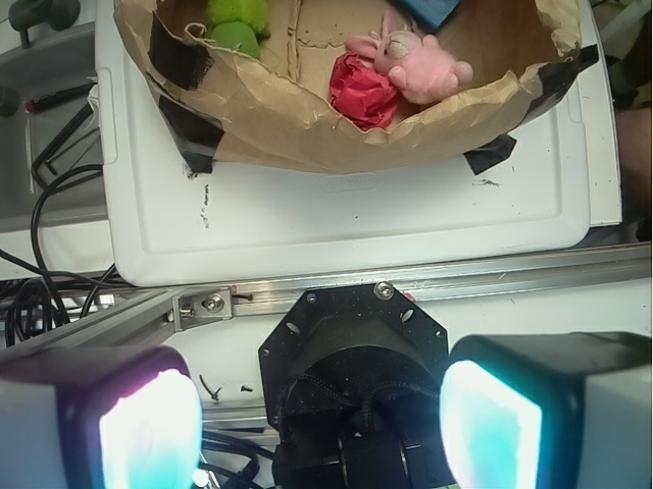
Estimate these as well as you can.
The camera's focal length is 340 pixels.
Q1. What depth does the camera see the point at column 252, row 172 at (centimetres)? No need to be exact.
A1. ~28 cm.

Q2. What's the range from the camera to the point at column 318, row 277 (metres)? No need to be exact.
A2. ~0.28 m.

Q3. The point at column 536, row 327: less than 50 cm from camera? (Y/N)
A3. Y.

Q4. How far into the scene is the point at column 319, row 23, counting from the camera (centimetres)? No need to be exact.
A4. ~26 cm.

